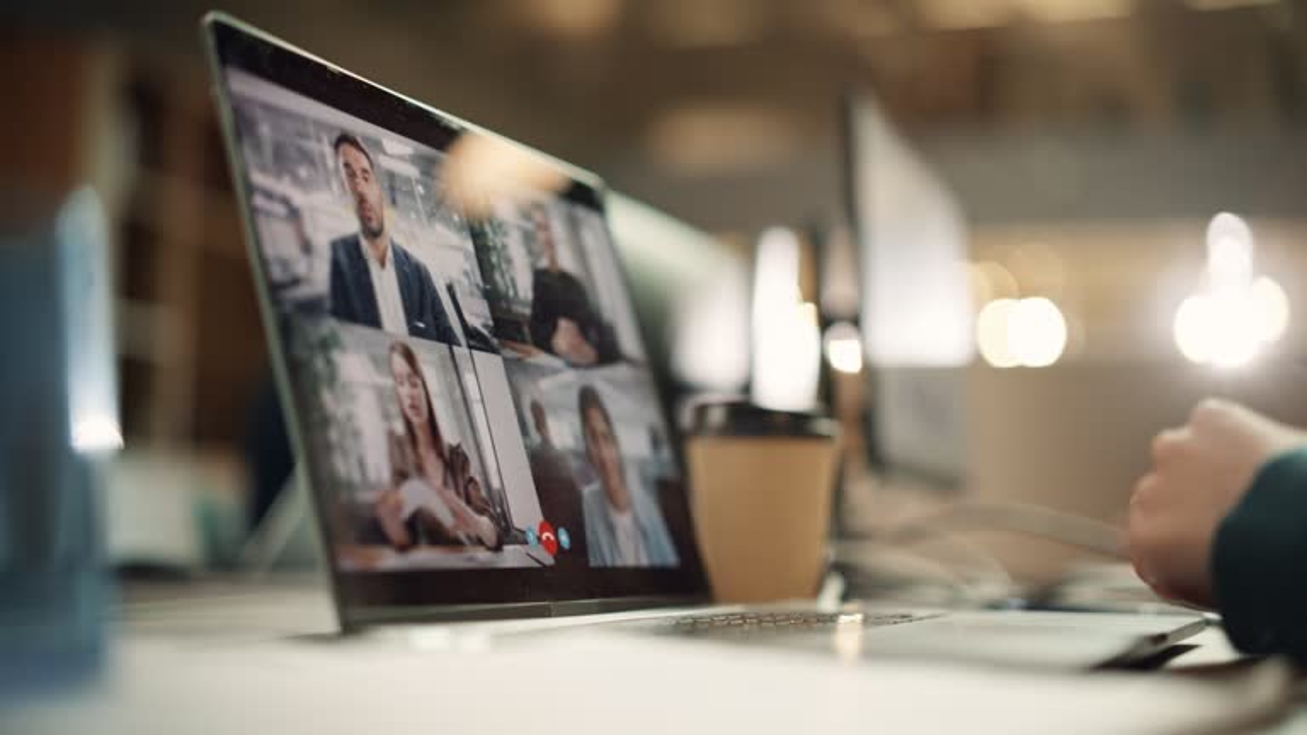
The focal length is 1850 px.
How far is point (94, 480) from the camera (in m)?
0.689
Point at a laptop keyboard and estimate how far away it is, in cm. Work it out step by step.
Location: (781, 623)
Endpoints: (659, 626), (931, 616)
Size in pixels = √((931 − 659)² + (626 − 616)²) = 272 px
True size ≈ 11.6 cm
Distance = focal length × true size ÷ size in pixels = 1850 × 11.6 ÷ 272 = 78.9 cm
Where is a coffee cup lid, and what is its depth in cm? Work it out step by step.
Location: (758, 421)
Endpoints: (690, 415), (838, 427)
Size in pixels = √((838 − 690)² + (427 − 415)²) = 148 px
True size ≈ 8.3 cm
Distance = focal length × true size ÷ size in pixels = 1850 × 8.3 ÷ 148 = 103.8 cm
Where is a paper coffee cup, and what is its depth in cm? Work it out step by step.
Location: (761, 499)
Endpoints: (754, 405), (770, 599)
Size in pixels = √((770 − 754)² + (599 − 405)²) = 195 px
True size ≈ 10.8 cm
Distance = focal length × true size ÷ size in pixels = 1850 × 10.8 ÷ 195 = 102.5 cm
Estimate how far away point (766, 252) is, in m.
1.493
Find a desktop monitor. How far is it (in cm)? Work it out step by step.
Location: (909, 300)
Endpoints: (868, 96), (933, 484)
Size in pixels = √((933 − 868)² + (484 − 96)²) = 393 px
True size ≈ 30.4 cm
Distance = focal length × true size ÷ size in pixels = 1850 × 30.4 ÷ 393 = 143.1 cm
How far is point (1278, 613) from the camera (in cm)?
73.6
